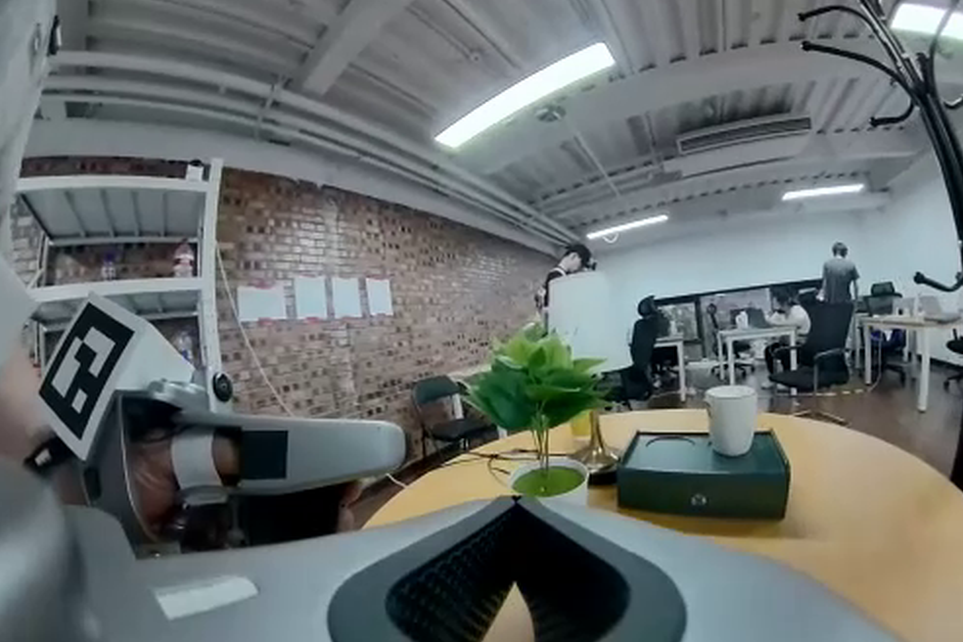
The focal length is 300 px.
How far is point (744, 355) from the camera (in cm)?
427.4
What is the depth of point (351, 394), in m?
2.071
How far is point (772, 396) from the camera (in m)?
2.810
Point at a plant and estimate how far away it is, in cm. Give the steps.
Position in the image: (539, 382)
Edge pixels: (495, 349), (574, 417)
Span in the image = √((574 - 495)² + (417 - 349)²) = 104 px
Physical span ≈ 12.3 cm
Depth = focal length · physical span / span in the image = 300 · 12.3 / 104 = 35.5 cm
